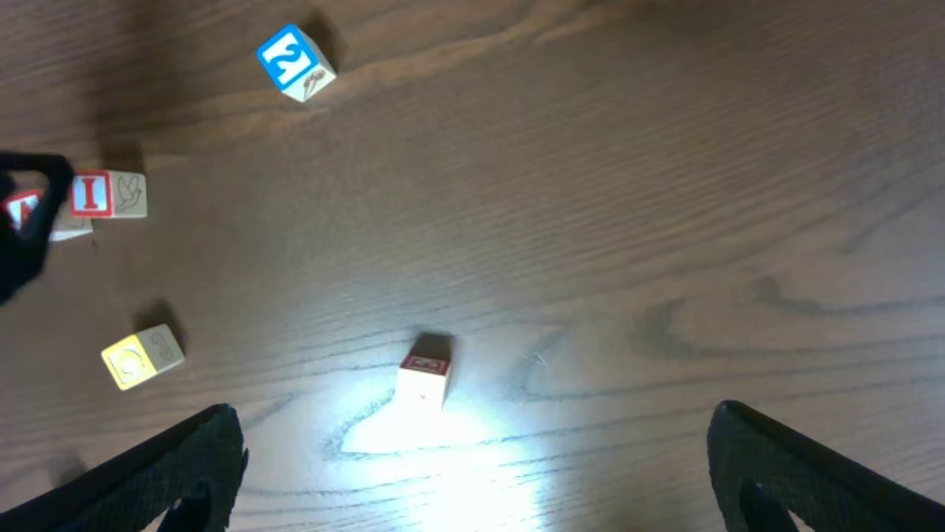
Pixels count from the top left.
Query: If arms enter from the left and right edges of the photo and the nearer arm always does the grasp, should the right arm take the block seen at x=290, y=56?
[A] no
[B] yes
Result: [A] no
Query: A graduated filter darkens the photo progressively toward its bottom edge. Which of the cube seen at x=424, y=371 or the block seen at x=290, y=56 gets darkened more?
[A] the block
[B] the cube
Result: [B] the cube
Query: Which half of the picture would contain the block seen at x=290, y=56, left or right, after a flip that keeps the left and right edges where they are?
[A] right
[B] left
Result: [B] left
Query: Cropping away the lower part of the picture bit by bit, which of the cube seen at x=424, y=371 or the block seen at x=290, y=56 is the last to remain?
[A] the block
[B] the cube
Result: [A] the block
